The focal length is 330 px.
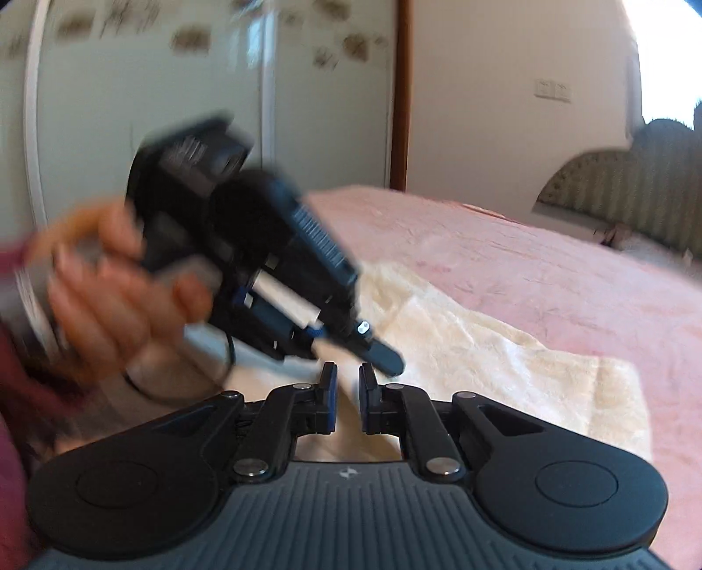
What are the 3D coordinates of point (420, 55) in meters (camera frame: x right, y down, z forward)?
(0.381, -1.304, 1.396)

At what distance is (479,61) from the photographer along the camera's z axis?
4.031ft

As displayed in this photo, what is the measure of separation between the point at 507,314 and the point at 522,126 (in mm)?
1317

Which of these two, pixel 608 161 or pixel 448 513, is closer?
pixel 448 513

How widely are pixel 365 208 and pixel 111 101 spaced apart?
2.542ft

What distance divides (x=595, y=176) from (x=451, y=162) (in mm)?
743

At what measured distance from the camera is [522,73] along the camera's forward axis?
1.123m

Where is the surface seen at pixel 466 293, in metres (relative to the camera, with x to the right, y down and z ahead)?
(0.166, -0.004, 0.450)

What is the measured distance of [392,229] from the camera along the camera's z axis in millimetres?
672

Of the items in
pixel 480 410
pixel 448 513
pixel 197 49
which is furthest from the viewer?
pixel 197 49

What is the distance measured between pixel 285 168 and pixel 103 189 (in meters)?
0.686

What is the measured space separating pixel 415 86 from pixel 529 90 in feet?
2.055

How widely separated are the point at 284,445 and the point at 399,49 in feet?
6.339

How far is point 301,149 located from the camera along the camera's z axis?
1.203 metres

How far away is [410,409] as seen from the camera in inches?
3.25

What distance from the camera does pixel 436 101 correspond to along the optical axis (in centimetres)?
145.9

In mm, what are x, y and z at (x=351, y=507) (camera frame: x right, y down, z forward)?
(0, 36, 47)

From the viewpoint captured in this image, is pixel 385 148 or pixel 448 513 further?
pixel 385 148

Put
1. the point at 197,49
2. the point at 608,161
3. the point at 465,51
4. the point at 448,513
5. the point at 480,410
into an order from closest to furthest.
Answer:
the point at 448,513, the point at 480,410, the point at 197,49, the point at 608,161, the point at 465,51

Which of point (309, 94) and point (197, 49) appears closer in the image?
point (197, 49)

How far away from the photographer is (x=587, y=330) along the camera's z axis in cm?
37.2

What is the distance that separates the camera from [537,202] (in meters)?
1.321

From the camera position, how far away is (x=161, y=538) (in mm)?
34
